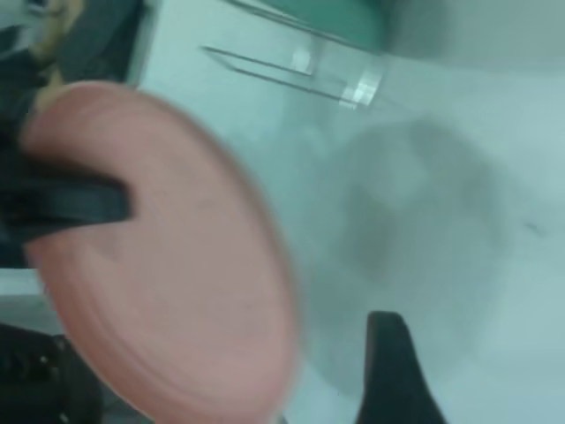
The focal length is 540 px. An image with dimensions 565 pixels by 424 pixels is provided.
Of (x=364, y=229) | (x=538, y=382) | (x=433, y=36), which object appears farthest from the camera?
(x=364, y=229)

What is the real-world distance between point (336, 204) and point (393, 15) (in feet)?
0.431

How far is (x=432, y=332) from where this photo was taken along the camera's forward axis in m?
0.307

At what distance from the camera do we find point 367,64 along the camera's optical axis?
1.214 feet

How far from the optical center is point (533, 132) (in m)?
0.265

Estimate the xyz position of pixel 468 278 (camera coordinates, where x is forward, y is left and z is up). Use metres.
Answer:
(0.289, -0.102, -0.033)

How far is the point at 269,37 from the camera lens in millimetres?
476

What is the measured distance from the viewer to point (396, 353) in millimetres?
102

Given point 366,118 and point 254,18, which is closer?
point 366,118

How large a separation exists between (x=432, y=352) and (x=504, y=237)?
0.079 metres

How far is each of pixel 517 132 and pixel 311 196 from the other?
0.561 feet

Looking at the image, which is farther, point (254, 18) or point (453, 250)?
point (254, 18)

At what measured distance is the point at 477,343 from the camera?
11.11 inches

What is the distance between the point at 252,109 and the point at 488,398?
0.320 m

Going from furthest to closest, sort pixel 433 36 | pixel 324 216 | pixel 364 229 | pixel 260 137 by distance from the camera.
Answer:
pixel 260 137
pixel 324 216
pixel 364 229
pixel 433 36

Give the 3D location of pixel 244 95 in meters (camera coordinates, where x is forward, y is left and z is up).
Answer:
(0.511, 0.031, 0.115)

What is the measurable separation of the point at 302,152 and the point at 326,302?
120mm

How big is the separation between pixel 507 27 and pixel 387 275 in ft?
0.508

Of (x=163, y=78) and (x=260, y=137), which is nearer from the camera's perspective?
(x=260, y=137)

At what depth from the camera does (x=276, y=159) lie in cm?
45.5

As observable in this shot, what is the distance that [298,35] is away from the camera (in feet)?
1.440

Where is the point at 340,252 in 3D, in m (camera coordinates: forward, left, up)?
(0.379, -0.044, -0.025)

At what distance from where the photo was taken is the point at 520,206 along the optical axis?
267 mm
